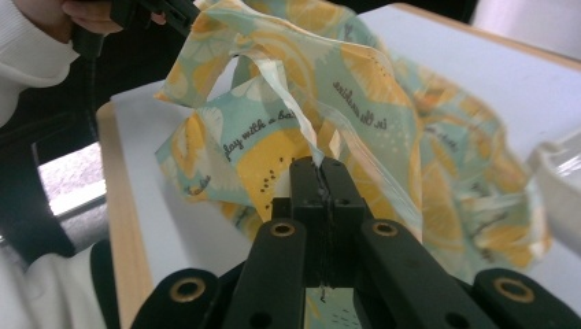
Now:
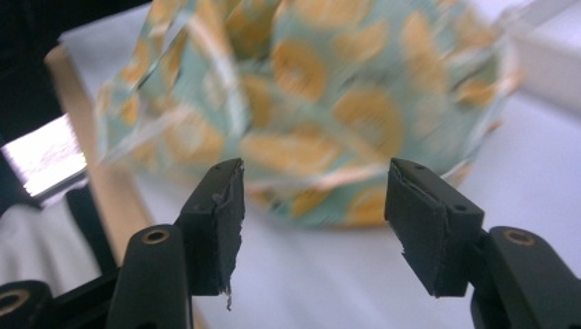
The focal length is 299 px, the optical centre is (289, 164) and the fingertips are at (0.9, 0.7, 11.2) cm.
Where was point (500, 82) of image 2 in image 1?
[534, 244]
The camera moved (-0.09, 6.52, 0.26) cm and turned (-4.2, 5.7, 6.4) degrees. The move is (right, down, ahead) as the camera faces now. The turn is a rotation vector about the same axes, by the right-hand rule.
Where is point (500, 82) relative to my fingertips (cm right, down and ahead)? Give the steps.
Match in image 1: (534, 244)
Lens distortion: small
With the camera's turn undone = (534, 244) rotated by (4.2, -5.7, -6.4) degrees = (491, 192)
Shift in y = 192 - 82 = 110 px
Pixels from centre = 192 - 164 = 28 px
Depth = (focal length * move down - pixels from centre * move ahead) / shift = (299 * 6.52 - 28 * 0.26) / 110 = (1949.48 - 7.28) / 110 = 1942.2 / 110 = 17.7 cm
Right of the camera: about 12.7 cm
Down from the camera: about -4.8 cm
From the fingertips = (right, down, depth) - fingertips = (12.7, -4.8, 17.7) - (0.9, 0.7, 11.2) = (11.8, -5.5, 6.5) cm
Would the fingertips close on that exact spot? no
